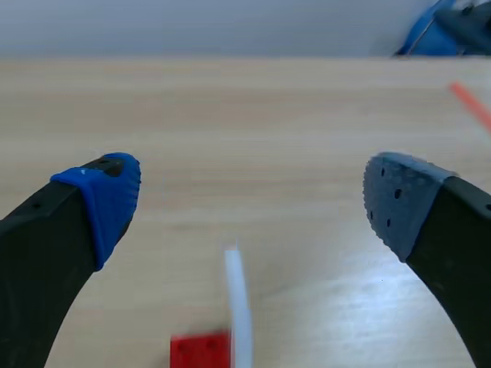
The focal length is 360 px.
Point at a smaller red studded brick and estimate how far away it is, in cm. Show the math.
Position in the image: (206, 350)
Opposite edges: (170, 350), (229, 350)
Apparent size = 229 − 170 = 59 px
Real size ≈ 3.3 cm
Depth = focal length × real size / apparent size = 360 × 3.3 / 59 = 20.1 cm
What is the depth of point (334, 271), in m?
0.249
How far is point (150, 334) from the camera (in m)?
0.213
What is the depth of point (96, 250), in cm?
9.7
